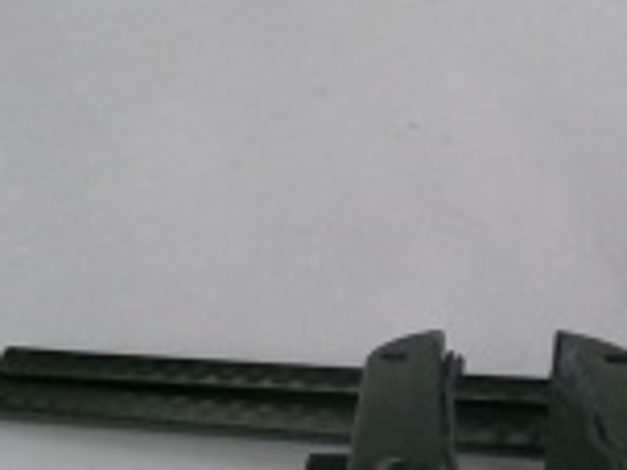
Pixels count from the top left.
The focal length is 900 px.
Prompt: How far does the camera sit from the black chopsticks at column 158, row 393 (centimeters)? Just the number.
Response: 15.0

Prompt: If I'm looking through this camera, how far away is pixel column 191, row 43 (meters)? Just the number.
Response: 0.209

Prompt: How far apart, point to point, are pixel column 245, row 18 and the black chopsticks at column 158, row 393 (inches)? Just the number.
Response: 3.8

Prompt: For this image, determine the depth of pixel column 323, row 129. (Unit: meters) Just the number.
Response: 0.187

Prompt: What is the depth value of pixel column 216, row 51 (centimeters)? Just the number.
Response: 20.6

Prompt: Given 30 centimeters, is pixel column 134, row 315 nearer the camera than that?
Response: Yes

